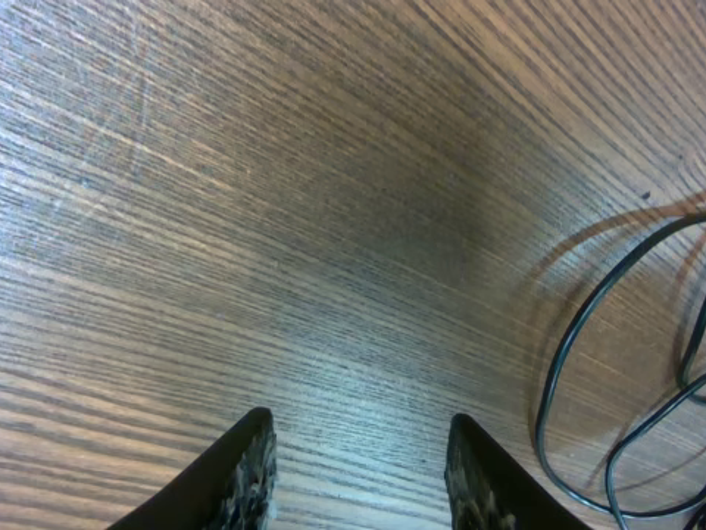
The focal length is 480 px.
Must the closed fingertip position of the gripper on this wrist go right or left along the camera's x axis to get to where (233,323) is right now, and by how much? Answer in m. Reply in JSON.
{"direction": "left", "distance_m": 0.034}

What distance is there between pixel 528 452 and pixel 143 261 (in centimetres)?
17.1

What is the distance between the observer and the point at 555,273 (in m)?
0.15

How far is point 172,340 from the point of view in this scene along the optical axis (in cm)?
12.7

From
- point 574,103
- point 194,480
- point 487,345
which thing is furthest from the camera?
point 487,345

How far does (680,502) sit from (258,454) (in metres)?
0.30

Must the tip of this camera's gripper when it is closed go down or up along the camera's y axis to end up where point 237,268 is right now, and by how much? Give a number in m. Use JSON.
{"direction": "up", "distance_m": 0.033}

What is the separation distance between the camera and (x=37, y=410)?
12.5cm

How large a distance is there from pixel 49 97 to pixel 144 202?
0.087 feet

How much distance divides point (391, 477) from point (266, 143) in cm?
13.5

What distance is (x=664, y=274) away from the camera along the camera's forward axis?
0.562 feet

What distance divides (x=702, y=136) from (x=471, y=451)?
13.5cm

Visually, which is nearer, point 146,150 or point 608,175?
point 146,150

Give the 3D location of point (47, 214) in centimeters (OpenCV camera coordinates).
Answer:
(-6.5, -1.1, 10.4)

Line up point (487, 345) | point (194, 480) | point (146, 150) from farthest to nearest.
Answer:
point (487, 345), point (146, 150), point (194, 480)

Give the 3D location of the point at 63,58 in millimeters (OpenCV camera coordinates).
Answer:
(-55, -39, 92)

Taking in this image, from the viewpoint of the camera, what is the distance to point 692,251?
0.558 ft

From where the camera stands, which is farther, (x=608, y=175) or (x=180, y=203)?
(x=608, y=175)

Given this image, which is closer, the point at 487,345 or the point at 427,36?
the point at 427,36

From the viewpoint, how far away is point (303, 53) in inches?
4.06

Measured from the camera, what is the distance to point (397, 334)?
0.15 meters

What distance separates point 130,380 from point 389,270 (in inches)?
2.99

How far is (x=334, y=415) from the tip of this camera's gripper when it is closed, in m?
0.06

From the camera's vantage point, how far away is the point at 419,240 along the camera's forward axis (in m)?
0.13

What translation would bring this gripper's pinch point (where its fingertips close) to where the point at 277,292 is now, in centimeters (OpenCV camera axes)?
(-2.2, -2.7, 3.3)

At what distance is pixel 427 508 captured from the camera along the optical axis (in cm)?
19.7

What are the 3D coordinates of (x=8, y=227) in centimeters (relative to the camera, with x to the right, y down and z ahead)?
(-7.3, -0.8, 10.3)
